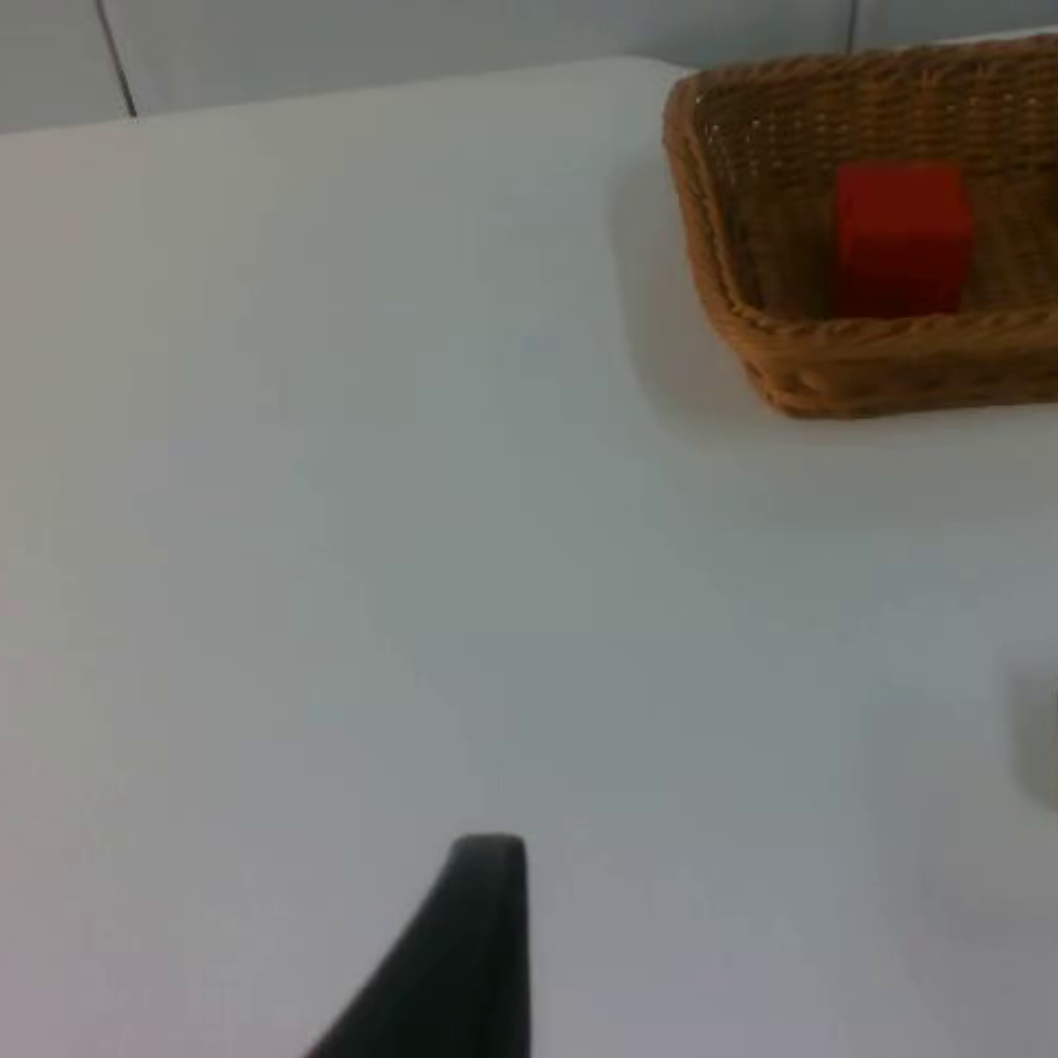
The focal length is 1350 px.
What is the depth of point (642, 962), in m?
0.412
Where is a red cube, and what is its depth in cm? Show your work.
Position in the image: (900, 210)
Edge pixels: (836, 239), (970, 239)
Apparent span = 970 − 836 = 134 px
Physical span ≈ 5.2 cm
Distance = focal length × physical span ÷ apparent span = 1350 × 5.2 ÷ 134 = 52.4 cm
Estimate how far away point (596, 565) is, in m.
0.513
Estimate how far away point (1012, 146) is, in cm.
63.5
